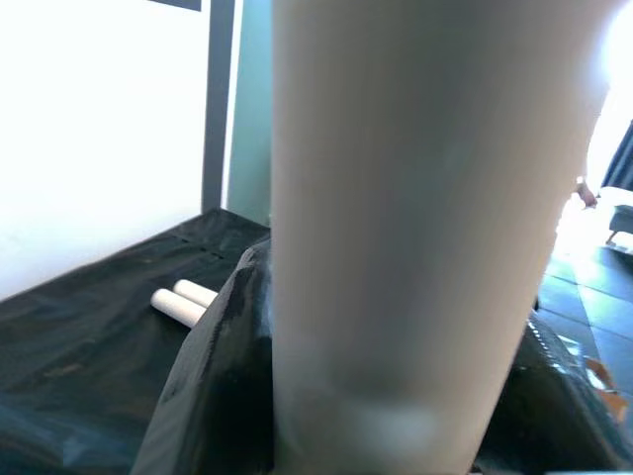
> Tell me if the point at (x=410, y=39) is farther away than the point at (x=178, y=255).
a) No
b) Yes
a)
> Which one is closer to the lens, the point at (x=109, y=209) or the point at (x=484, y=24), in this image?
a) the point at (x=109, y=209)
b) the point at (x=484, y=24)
b)
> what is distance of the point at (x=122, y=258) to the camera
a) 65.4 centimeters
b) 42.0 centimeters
a)
